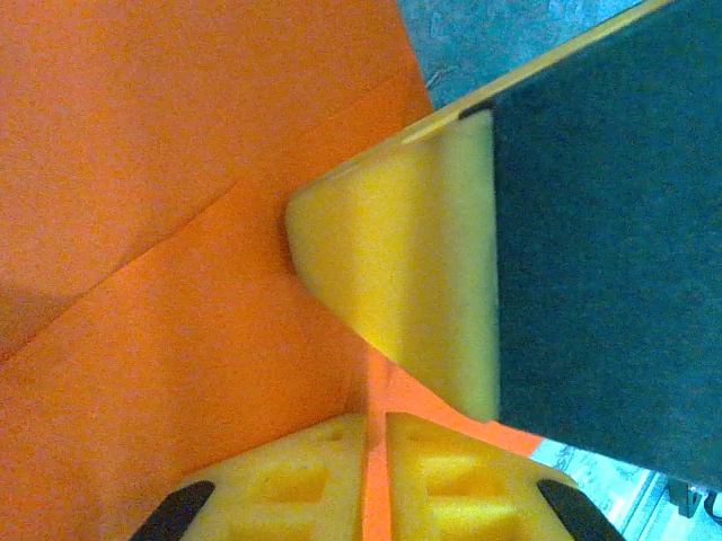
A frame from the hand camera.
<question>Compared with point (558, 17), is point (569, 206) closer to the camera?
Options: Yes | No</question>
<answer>Yes</answer>
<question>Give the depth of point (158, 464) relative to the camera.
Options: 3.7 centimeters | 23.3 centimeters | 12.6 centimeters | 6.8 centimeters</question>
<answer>6.8 centimeters</answer>
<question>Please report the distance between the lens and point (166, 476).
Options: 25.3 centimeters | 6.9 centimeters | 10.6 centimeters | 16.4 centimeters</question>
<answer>6.9 centimeters</answer>
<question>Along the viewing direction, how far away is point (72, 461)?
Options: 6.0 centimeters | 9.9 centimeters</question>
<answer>6.0 centimeters</answer>
